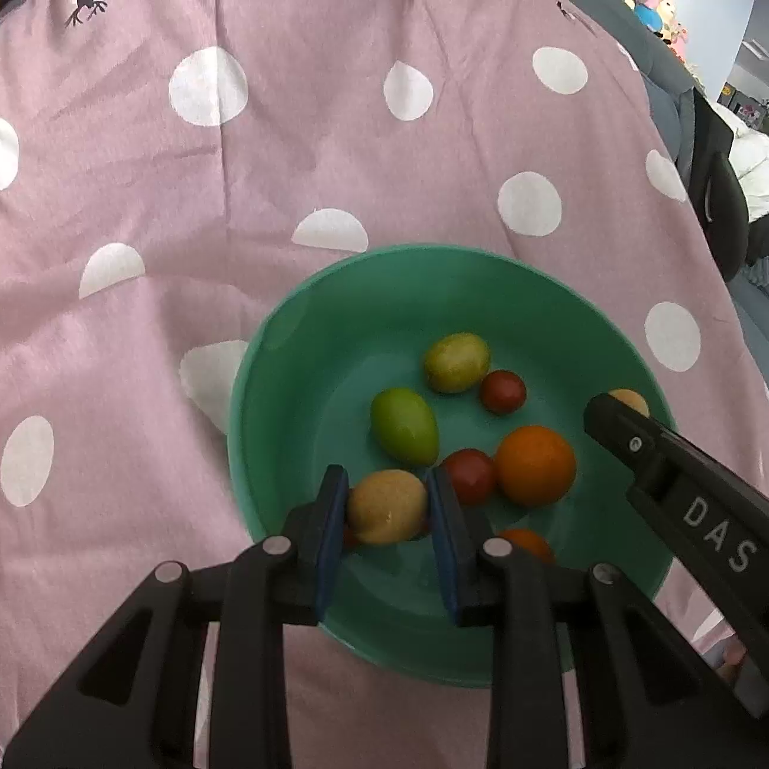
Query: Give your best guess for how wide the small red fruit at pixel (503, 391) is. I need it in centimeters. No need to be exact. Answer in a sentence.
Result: To grasp the small red fruit at pixel (503, 391), the gripper must open about 3 centimeters.
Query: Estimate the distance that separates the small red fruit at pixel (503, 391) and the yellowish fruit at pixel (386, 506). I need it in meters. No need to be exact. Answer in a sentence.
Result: distance from the small red fruit at pixel (503, 391) to the yellowish fruit at pixel (386, 506) is roughly 0.13 meters
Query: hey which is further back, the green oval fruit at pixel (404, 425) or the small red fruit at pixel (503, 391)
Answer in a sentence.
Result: Comparing the small red fruit at pixel (503, 391) and the green oval fruit at pixel (404, 425), the more distant object is the small red fruit.
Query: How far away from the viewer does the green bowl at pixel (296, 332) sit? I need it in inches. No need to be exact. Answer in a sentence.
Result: The z-distance from the camera to the green bowl at pixel (296, 332) is 6 inches.
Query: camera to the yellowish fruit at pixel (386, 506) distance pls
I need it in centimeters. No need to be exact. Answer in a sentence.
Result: In camera coordinates, the yellowish fruit at pixel (386, 506) has a depth of 11 centimeters.
